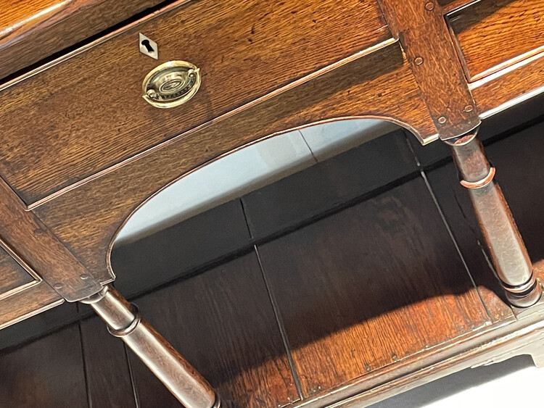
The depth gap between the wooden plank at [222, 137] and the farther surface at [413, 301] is 45cm.
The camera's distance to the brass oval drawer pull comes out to 110cm.
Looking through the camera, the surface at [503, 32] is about 116cm away.
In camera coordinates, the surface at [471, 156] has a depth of 128cm.
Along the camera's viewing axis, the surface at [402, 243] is 172cm out.
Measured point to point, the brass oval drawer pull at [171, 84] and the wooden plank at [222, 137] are 13cm apart.
